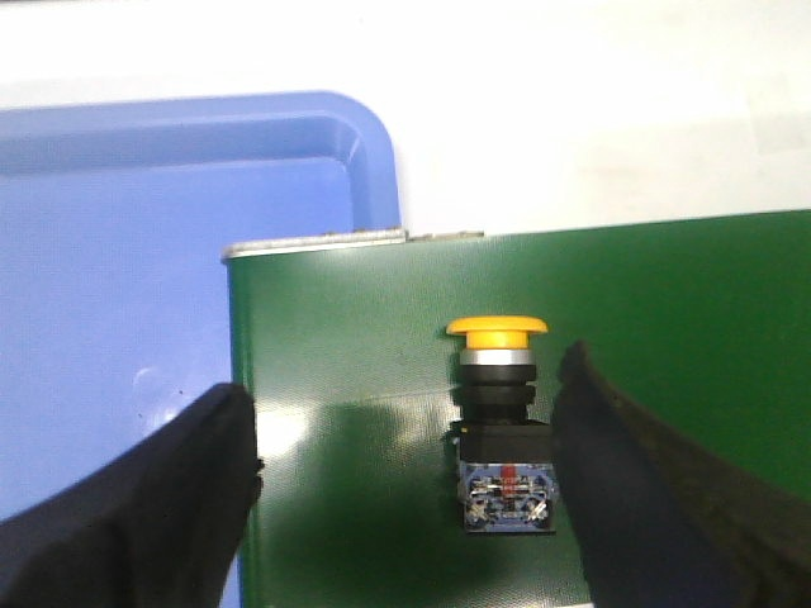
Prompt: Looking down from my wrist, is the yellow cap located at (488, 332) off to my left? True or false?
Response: False.

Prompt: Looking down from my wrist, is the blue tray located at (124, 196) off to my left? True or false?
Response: True.

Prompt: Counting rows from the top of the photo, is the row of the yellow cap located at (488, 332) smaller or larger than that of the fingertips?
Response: The row number is smaller for the yellow cap located at (488, 332).

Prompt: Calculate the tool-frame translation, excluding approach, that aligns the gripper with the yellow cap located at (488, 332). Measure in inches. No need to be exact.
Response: Right: 1 inch, then down: 1 inch.

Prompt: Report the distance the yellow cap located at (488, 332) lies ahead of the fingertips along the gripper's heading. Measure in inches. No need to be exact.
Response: 4 inches.

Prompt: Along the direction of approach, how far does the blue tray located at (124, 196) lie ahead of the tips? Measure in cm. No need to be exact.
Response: 23 centimetres.

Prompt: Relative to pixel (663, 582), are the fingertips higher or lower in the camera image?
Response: In the camera image, the fingertips appear higher than pixel (663, 582).

